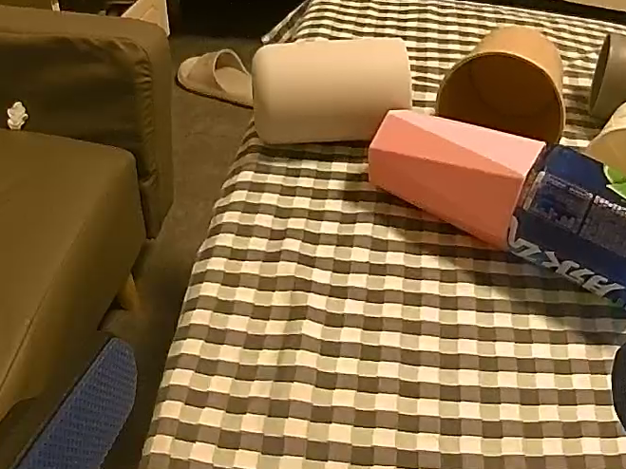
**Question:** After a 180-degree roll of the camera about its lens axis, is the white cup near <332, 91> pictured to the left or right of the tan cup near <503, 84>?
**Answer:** right

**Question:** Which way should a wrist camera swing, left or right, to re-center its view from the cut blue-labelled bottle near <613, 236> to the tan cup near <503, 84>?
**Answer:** left

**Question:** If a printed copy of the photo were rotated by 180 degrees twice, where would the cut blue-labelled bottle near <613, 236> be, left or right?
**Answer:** right

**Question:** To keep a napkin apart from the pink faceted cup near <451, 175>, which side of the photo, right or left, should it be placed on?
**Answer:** left

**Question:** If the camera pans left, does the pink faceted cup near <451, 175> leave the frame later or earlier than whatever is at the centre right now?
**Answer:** earlier

